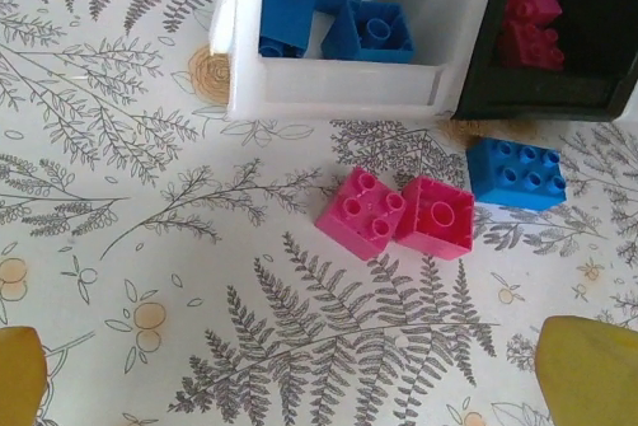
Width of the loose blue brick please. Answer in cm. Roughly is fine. ~4cm
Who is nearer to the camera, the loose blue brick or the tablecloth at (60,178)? the tablecloth
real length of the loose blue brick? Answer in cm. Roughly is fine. ~5cm
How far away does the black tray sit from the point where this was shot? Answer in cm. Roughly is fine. ~27cm
